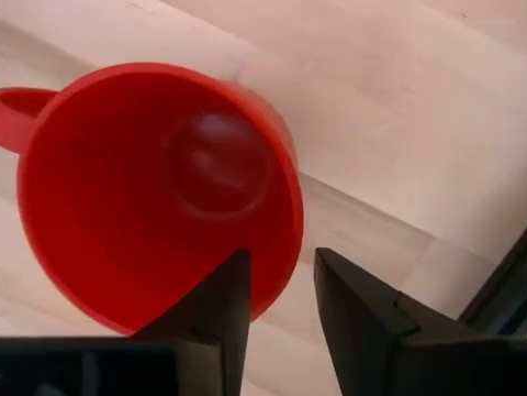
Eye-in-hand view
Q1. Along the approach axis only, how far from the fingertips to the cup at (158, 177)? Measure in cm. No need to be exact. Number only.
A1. 7

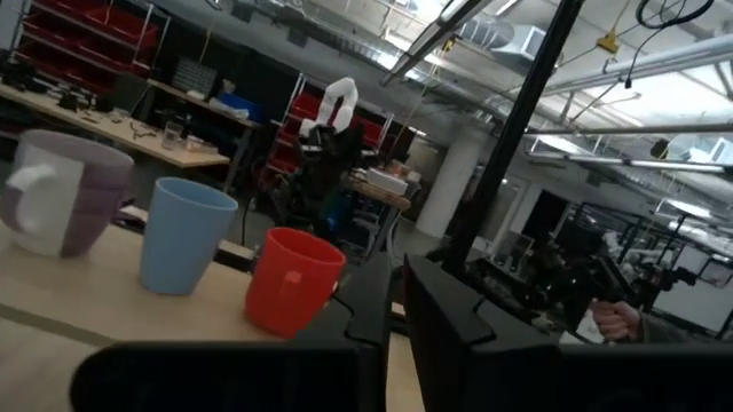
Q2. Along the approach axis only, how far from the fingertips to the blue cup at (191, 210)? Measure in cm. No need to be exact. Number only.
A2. 22

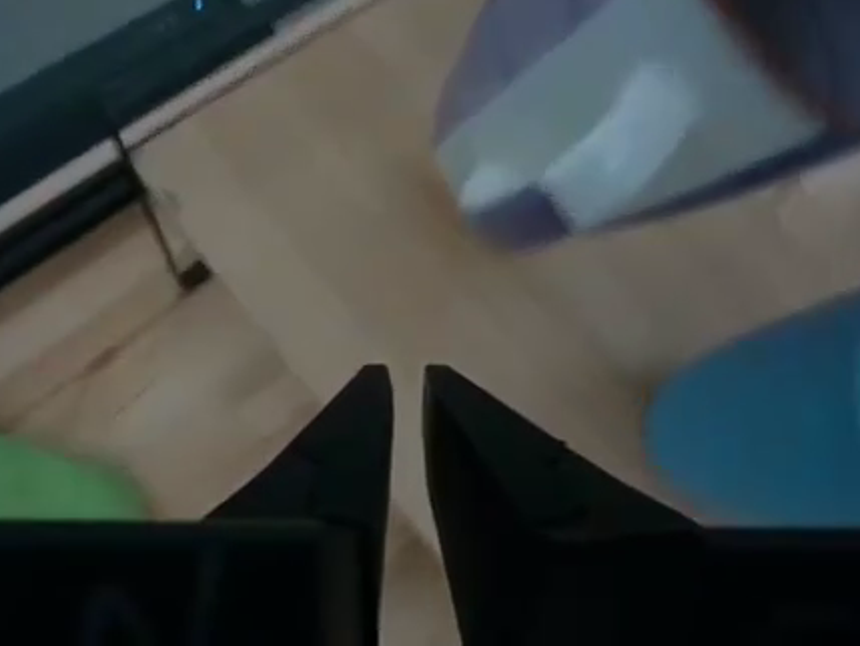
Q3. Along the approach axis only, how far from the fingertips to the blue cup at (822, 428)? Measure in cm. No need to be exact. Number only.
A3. 3

